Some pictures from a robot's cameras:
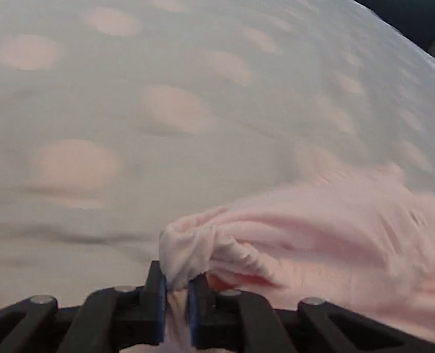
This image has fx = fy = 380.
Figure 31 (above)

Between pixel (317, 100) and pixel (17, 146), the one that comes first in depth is pixel (17, 146).
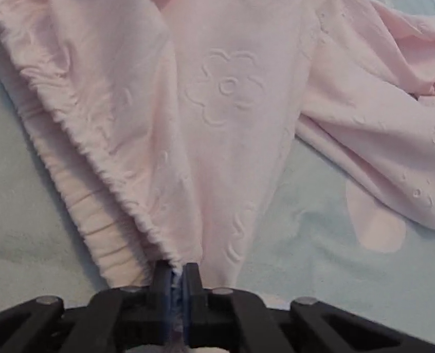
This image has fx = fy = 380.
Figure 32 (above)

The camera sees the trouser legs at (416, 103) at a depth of 26.7cm.
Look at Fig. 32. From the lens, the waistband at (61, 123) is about 14.5cm away.
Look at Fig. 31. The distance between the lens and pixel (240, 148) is 40.3cm.
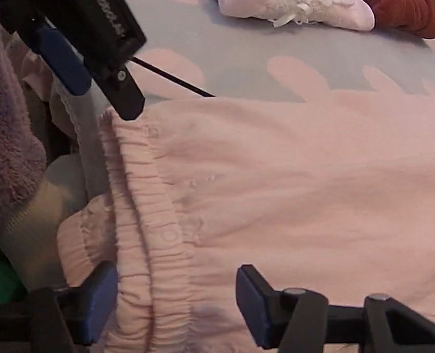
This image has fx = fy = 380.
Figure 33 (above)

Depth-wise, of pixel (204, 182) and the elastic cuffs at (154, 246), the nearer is the elastic cuffs at (154, 246).
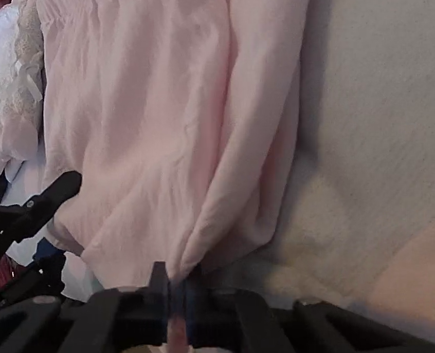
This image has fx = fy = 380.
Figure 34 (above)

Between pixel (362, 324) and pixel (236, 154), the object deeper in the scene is pixel (236, 154).
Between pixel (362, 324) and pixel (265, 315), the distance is 2.2cm.
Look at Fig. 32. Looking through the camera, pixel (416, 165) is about 25.8cm away.
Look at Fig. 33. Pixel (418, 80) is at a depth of 55.2cm.
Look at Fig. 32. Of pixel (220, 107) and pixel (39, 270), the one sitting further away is pixel (220, 107).
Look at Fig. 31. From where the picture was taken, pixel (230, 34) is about 59.4cm away.
